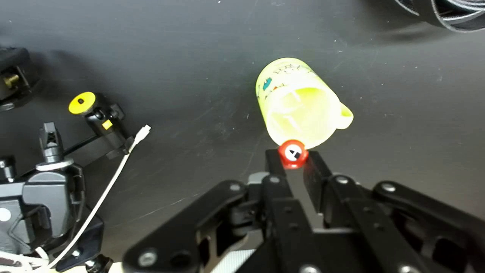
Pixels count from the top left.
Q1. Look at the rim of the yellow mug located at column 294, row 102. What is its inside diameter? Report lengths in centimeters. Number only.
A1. 8

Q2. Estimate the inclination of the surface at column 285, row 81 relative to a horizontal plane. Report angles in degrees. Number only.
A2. 89

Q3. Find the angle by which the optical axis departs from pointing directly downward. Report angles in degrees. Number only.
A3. 34

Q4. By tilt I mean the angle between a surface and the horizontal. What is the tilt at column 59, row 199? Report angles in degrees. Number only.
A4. 16

